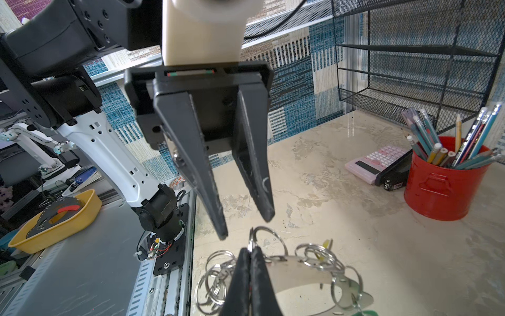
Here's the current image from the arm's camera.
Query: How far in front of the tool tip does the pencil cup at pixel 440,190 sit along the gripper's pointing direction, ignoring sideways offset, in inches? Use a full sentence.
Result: The along-axis distance from the fingertips to the pencil cup at pixel 440,190 works out to 7.0in.
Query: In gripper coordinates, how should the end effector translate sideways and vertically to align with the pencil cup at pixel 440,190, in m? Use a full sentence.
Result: The in-plane displacement from the gripper axis to the pencil cup at pixel 440,190 amounts to 0.326m right and 0.096m down.
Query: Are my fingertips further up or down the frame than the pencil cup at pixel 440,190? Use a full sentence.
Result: The fingertips are further down in the frame.
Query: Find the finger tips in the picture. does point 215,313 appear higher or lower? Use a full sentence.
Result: Point 215,313 is lower in the picture.
